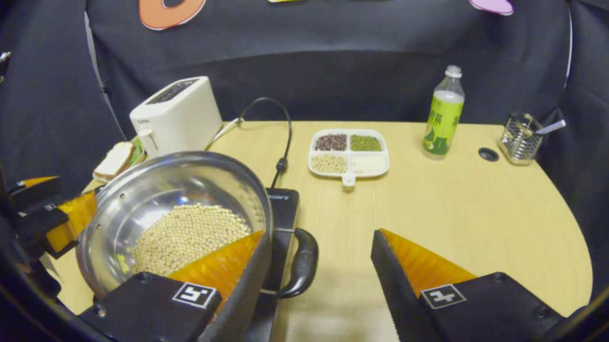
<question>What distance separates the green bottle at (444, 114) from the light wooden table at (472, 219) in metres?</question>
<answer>0.230 m</answer>
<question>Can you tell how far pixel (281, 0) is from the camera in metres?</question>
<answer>0.458 m</answer>
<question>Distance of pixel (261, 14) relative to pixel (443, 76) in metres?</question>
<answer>0.574 m</answer>
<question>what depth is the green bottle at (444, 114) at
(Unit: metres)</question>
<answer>0.375 m</answer>
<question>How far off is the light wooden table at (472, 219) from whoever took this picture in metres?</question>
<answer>0.317 m</answer>
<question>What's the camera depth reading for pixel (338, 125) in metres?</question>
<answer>0.583 m</answer>
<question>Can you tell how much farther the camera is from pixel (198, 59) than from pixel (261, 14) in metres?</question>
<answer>0.091 m</answer>
